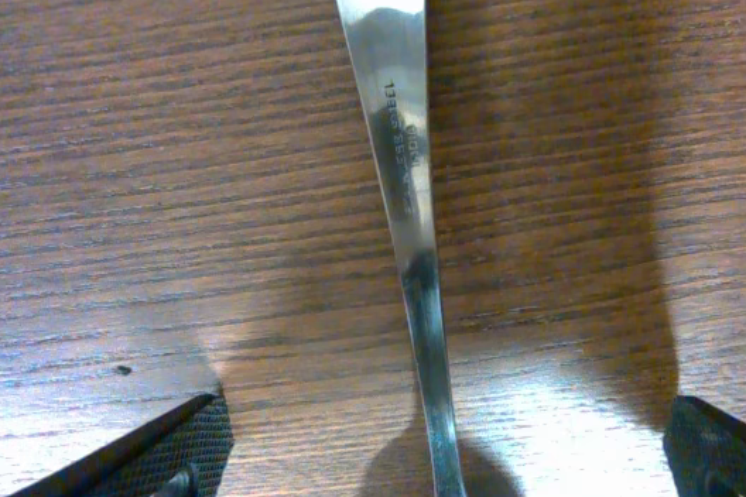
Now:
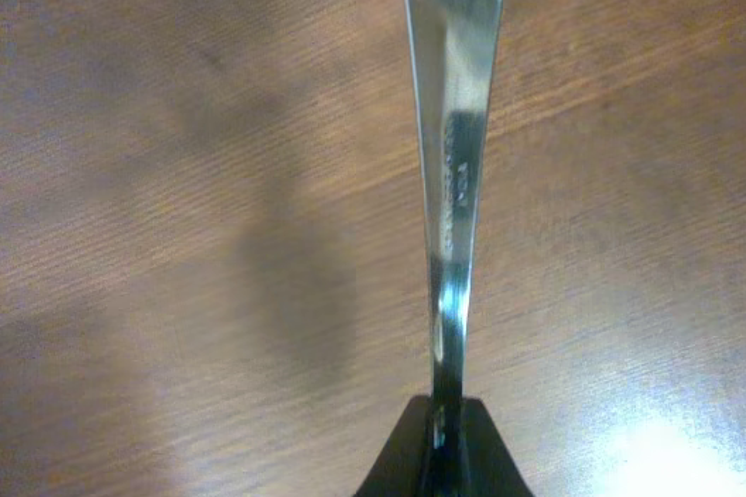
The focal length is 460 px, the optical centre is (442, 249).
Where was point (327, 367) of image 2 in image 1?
out of view
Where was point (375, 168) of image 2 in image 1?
out of view
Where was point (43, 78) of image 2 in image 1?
out of view
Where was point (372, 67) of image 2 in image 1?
out of view
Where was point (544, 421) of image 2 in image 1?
[314, 465]
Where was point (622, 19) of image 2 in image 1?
out of view
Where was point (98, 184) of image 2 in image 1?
out of view
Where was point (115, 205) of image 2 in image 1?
out of view
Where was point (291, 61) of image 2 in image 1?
out of view
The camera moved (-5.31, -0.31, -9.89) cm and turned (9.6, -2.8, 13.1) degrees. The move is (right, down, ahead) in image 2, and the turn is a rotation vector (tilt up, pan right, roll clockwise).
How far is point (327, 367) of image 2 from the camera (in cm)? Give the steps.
Match in image 1: out of view, so can't triangulate
Depth ≈ 19.0 cm
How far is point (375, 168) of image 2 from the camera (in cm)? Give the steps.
Match in image 1: out of view, so can't triangulate
Depth ≈ 18.4 cm
